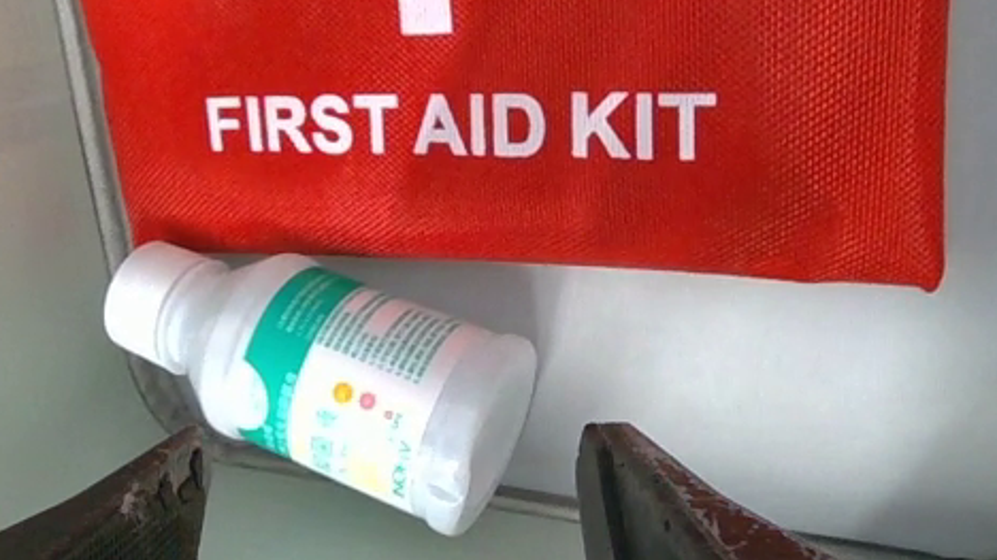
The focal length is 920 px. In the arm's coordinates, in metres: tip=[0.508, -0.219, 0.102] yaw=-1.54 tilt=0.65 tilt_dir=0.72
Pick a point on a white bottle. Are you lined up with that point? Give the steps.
White bottle: at (380, 390)
Spot straight below the gripper: (560, 307)
Error right in the image ≈ -0.024 m
Error up in the image ≈ -0.009 m
Image right, in the arm's axes = (cos(yaw), sin(yaw)) = (cos(-1.54), sin(-1.54)) = (0.031, -1.000)
Image up, in the arm's axes = (-sin(yaw), cos(yaw)) = (1.000, 0.031)
Move = error right × image right + error up × image up = -0.024 × (0.031, -1.000) + (-0.009) × (1.000, 0.031) = (-0.010, 0.024) m
Target = tip + move = (0.508, -0.219) + (-0.010, 0.024) = (0.498, -0.195) m
Length of the move = √((-0.010)² + 0.024²) = 0.026 m
Lined up (within 0.02 m)? 0.026 ≥ 0.02, so no
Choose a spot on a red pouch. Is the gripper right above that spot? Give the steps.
Red pouch: at (516, 15)
Spot straight below the gripper: (560, 307)
Error right in the image ≈ -0.004 m
Error up in the image ≈ 0.064 m
Image right, in the arm's axes = (cos(yaw), sin(yaw)) = (cos(-1.54), sin(-1.54)) = (0.031, -1.000)
Image up, in the arm's axes = (-sin(yaw), cos(yaw)) = (1.000, 0.031)
Move = error right × image right + error up × image up = -0.004 × (0.031, -1.000) + 0.064 × (1.000, 0.031) = (0.064, 0.006) m
Target = tip + move = (0.508, -0.219) + (0.064, 0.006) = (0.572, -0.213) m
Length of the move = √(0.064² + 0.006²) = 0.064 m
Lined up (within 0.02 m)? 0.064 ≥ 0.02, so no
